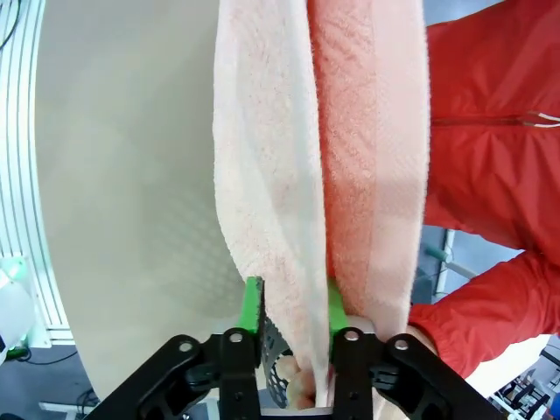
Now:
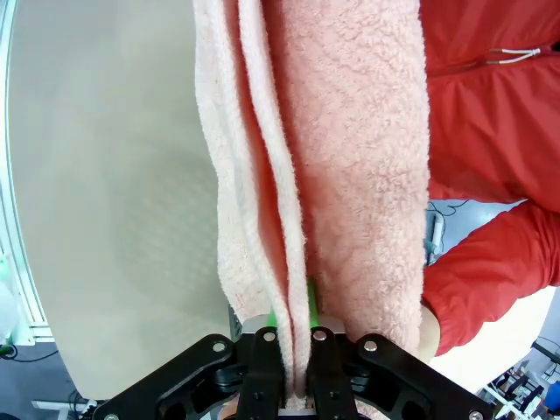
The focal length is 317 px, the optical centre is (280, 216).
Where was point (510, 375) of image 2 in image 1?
[517, 384]
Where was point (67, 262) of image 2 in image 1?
[93, 264]
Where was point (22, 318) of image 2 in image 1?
[39, 320]
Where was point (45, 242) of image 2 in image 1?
[70, 244]
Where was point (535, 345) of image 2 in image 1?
[543, 352]
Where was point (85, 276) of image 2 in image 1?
[110, 279]
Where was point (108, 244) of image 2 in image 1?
[136, 247]
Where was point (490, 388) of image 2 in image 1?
[496, 397]
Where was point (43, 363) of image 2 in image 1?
[56, 366]
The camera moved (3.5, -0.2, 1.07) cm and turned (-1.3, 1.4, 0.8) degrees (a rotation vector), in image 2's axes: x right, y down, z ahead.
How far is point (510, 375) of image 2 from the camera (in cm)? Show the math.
In image 1: (517, 384)
Lens distortion: too large to triangulate
Depth by eye ≈ 266.4 cm
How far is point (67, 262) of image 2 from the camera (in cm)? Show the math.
In image 1: (93, 264)
Lens distortion: too large to triangulate
Depth by eye ≈ 45.1 cm
